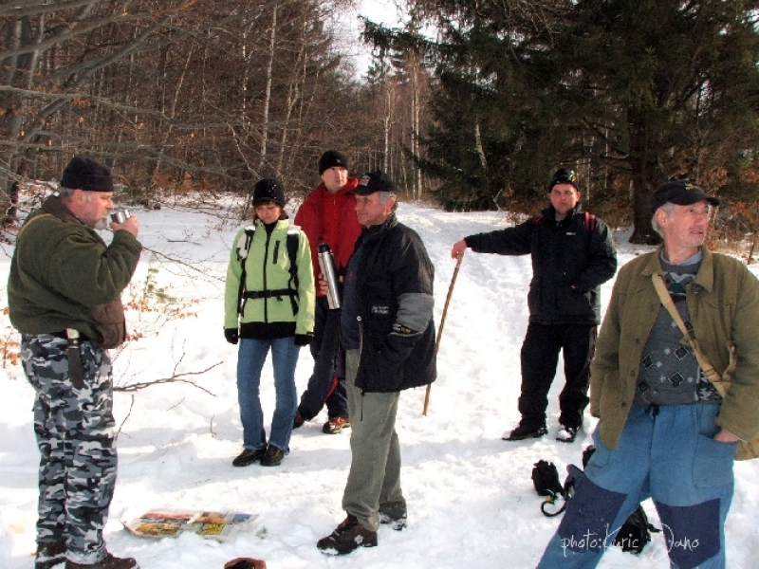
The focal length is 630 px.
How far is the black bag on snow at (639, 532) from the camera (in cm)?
322.9
